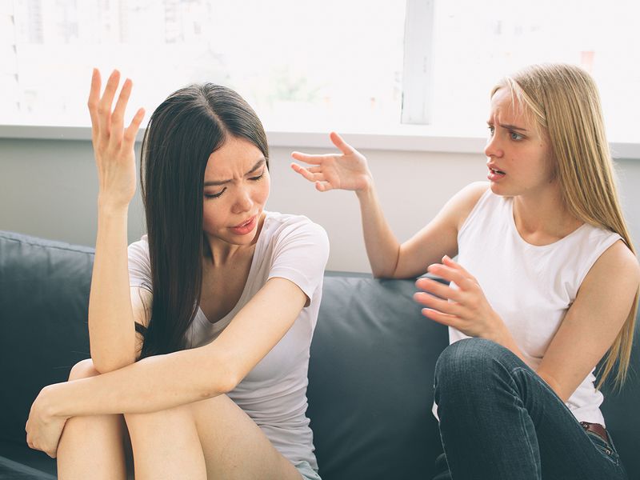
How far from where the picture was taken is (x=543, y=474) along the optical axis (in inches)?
47.7

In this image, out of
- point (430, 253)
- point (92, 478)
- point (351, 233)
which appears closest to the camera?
point (92, 478)

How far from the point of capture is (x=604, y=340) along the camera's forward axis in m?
1.28

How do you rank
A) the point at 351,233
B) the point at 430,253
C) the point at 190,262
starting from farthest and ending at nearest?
the point at 351,233
the point at 430,253
the point at 190,262

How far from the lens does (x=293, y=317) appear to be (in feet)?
4.16

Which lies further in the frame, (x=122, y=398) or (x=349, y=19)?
(x=349, y=19)

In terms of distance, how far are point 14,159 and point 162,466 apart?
1.51 m

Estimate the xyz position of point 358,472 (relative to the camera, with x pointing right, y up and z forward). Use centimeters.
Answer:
(8, -52, 152)

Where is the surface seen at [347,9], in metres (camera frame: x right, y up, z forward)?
(0.08, 0.71, 2.08)

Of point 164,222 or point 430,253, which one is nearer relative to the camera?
point 164,222

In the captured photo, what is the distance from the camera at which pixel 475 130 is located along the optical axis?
6.56 ft

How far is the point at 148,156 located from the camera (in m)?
1.32

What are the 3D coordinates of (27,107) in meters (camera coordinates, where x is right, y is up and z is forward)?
(-1.06, 0.48, 2.46)

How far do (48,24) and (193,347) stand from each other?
1557 millimetres

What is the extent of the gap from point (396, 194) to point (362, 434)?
0.71 metres

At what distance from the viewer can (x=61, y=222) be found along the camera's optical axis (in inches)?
89.4

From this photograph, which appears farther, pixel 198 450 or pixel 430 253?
pixel 430 253

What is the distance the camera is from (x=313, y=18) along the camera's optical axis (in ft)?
6.96

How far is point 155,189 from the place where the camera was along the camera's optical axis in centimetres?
133

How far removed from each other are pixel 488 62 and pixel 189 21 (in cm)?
98

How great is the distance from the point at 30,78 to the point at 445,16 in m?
1.48

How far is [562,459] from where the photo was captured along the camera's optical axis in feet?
3.88

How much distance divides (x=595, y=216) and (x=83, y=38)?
1.85 meters
